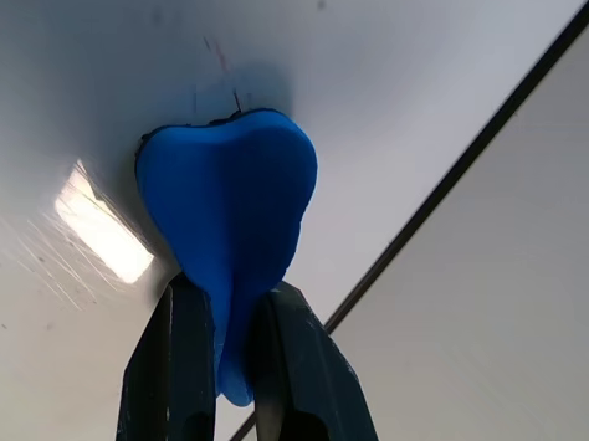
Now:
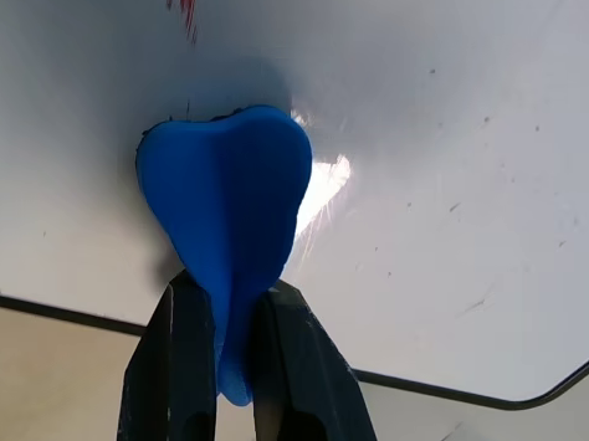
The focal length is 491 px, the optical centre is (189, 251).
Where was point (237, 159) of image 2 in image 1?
moved
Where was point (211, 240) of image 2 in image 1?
moved
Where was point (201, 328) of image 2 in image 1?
on the gripper
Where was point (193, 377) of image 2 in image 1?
on the gripper
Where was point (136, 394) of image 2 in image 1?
on the gripper
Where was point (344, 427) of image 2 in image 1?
on the gripper
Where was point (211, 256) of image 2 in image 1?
moved
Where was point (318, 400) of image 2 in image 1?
on the gripper
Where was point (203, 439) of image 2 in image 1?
on the gripper
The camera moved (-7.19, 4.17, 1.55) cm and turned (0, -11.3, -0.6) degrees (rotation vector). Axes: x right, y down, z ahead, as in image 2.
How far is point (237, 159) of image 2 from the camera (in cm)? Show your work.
Same point in image 1: it moved, so can't triangulate
Depth by eye ≈ 9.9 cm
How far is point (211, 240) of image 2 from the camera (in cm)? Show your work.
Same point in image 1: it moved, so can't triangulate
Depth by eye ≈ 10.6 cm
